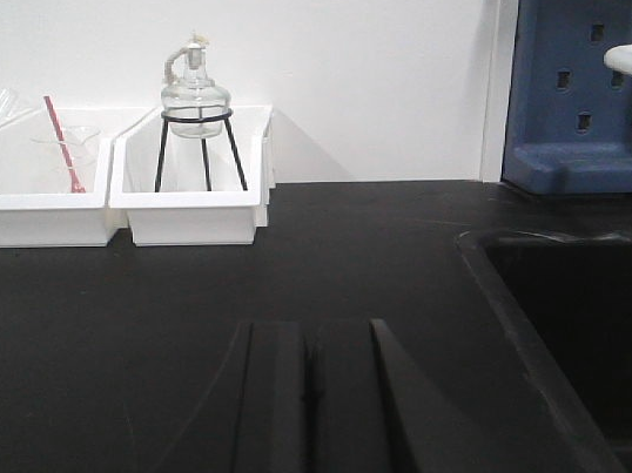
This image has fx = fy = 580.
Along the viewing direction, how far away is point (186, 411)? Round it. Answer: 39 centimetres
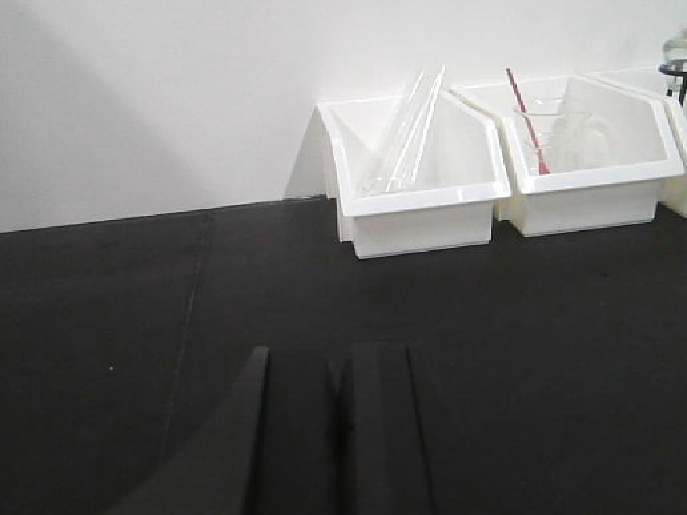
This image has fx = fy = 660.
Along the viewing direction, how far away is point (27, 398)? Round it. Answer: 48 centimetres
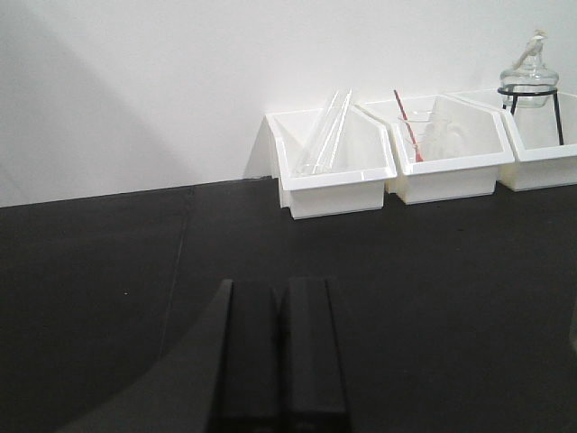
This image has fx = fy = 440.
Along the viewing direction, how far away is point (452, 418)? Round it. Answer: 32 centimetres
